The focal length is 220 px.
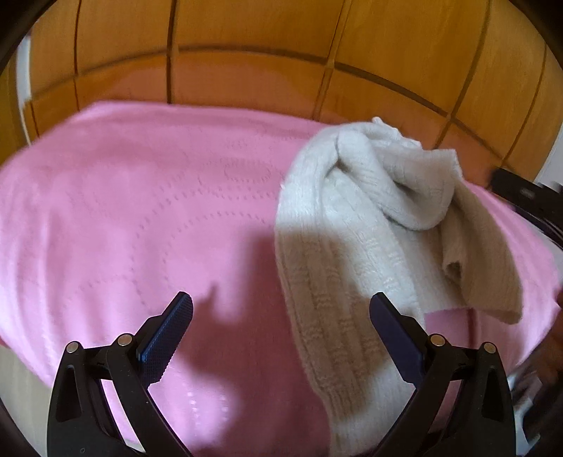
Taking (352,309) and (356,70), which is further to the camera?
(356,70)

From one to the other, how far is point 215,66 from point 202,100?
0.336 feet

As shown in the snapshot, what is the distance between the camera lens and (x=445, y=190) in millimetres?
189

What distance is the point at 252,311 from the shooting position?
0.511 ft

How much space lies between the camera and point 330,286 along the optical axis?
0.151m

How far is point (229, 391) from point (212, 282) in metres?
0.085

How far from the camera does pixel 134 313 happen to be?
0.430ft

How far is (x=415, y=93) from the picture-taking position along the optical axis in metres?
0.386

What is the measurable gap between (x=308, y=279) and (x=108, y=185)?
0.869 ft

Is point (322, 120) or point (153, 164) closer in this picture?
point (153, 164)

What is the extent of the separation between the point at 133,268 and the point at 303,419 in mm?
178

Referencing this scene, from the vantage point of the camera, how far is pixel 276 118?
434 mm

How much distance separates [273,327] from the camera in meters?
0.150

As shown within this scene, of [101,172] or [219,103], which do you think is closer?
[101,172]

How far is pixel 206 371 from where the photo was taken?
0.118 metres

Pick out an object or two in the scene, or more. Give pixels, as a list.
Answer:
- cream-coloured ribbed knit sweater (369, 218)

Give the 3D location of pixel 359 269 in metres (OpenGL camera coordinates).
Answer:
(0.064, -0.028, -0.164)

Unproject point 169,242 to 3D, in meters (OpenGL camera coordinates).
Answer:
(-0.100, -0.008, -0.179)
